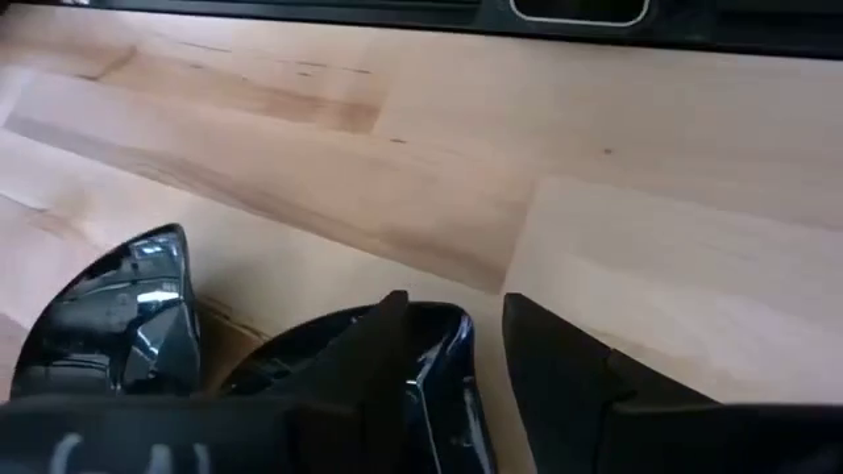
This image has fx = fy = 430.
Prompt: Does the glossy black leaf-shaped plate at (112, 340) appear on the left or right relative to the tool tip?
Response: From what I can see, left.

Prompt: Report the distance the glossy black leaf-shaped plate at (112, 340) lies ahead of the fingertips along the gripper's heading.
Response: 3.1 cm forward.

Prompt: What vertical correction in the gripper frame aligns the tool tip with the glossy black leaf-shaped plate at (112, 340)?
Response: Shift 2.9 cm down.

